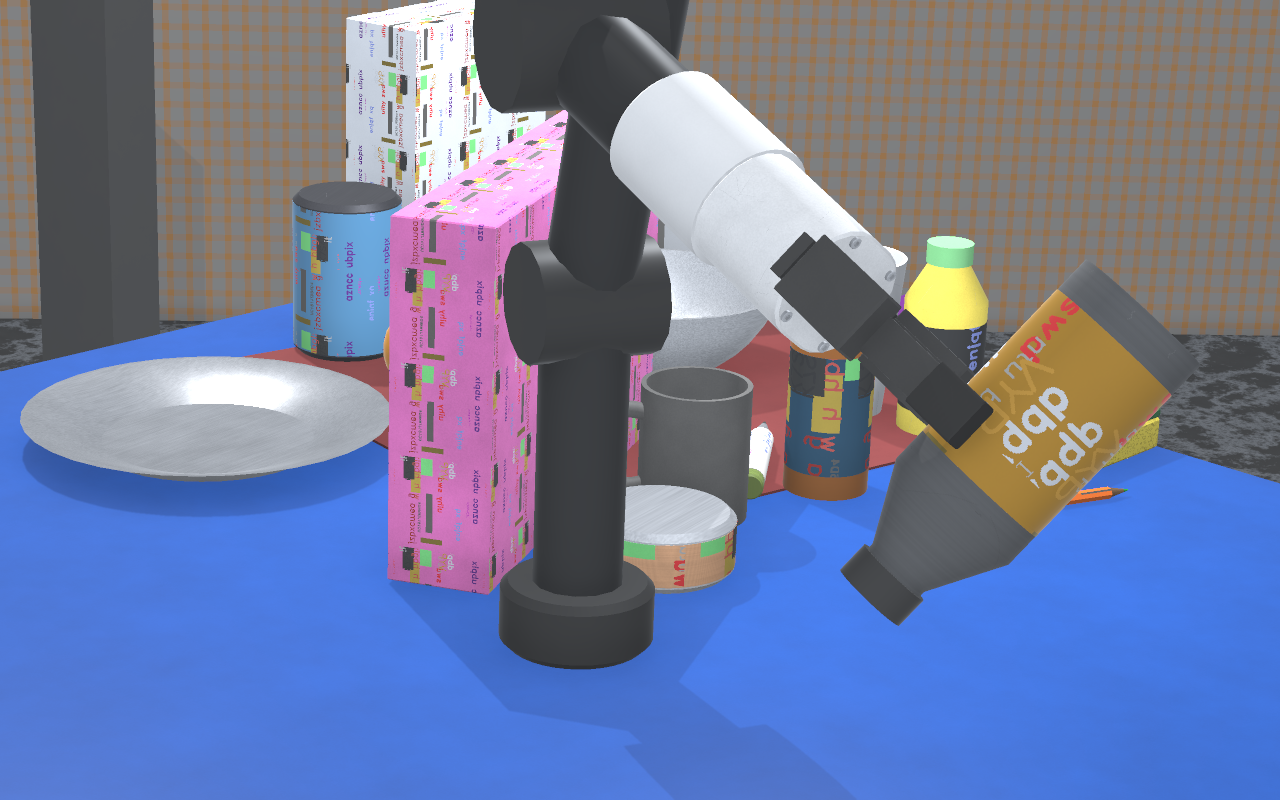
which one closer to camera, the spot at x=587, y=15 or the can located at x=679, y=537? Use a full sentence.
Of the spot at x=587, y=15 and the can located at x=679, y=537, the shallower in depth is the spot at x=587, y=15.
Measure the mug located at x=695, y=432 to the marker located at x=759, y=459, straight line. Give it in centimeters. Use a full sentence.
The distance of the mug located at x=695, y=432 from the marker located at x=759, y=459 is about 11 cm.
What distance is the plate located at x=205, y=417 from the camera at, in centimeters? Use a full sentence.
Measured from the camera, the plate located at x=205, y=417 is 173 cm away.
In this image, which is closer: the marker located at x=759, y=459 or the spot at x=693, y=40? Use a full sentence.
When the marker located at x=759, y=459 and the spot at x=693, y=40 are compared by distance to the camera, the closer is the marker located at x=759, y=459.
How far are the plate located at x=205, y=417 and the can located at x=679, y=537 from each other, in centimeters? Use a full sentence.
Between the plate located at x=205, y=417 and the can located at x=679, y=537, the distance is 39 cm.
